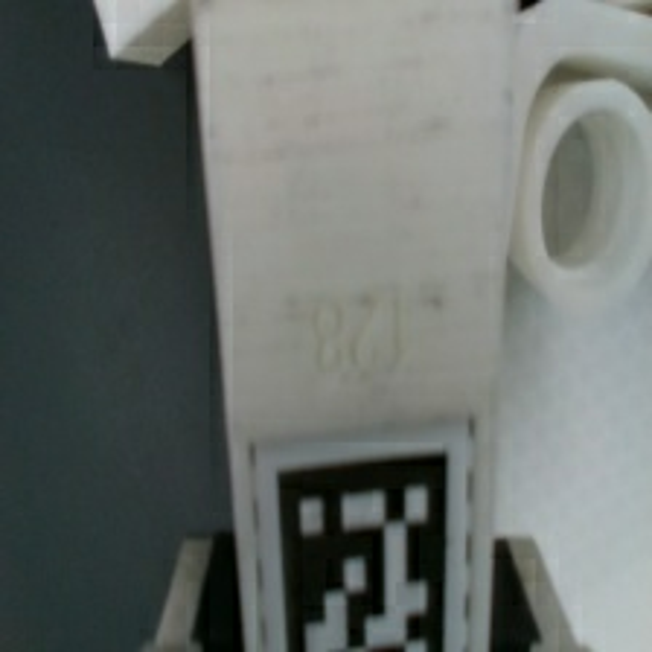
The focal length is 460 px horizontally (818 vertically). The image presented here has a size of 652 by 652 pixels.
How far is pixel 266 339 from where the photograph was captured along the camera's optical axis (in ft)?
0.218

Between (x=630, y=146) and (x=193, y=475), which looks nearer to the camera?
(x=630, y=146)

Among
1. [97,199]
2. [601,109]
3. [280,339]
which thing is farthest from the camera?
[97,199]

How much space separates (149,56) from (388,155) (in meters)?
0.095

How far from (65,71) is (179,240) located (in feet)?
0.143

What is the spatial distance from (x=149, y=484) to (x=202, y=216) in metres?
0.057

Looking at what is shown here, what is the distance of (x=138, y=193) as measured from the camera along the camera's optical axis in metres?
0.146

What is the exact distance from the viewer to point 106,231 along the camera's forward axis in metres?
0.148

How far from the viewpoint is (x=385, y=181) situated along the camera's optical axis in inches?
2.46

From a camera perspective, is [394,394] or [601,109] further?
[601,109]

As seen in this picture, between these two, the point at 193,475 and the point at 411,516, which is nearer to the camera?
the point at 411,516

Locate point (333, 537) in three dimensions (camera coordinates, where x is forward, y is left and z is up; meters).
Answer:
(0.073, 0.000, -0.019)

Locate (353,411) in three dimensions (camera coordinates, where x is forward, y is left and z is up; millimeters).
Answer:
(69, -3, -8)

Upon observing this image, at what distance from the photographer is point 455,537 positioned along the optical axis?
0.073m

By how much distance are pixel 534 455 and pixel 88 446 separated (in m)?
0.151

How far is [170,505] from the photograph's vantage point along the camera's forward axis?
0.528ft

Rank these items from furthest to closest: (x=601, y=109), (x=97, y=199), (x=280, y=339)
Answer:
(x=97, y=199)
(x=601, y=109)
(x=280, y=339)

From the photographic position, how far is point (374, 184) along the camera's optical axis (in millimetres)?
63

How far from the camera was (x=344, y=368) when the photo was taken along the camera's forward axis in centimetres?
6.7

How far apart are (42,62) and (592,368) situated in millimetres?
180

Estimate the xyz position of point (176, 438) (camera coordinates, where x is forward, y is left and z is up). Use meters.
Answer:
(0.157, 0.053, -0.023)

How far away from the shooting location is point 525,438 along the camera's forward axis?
15.1 centimetres

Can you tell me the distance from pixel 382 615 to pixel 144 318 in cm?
10.7
